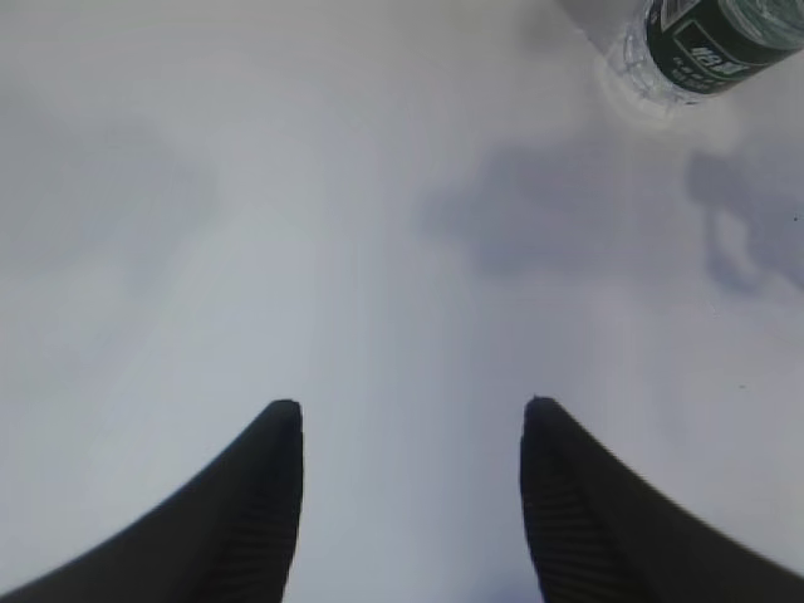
Need the left-right offset of the bottle wrt the fingertips. In millimetres, please. Return JSON. Positive means right.
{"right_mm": 121}
How far must I push the gripper forward so the fingertips line up with the bottle in millimetres? Return JSON.
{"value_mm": 193}
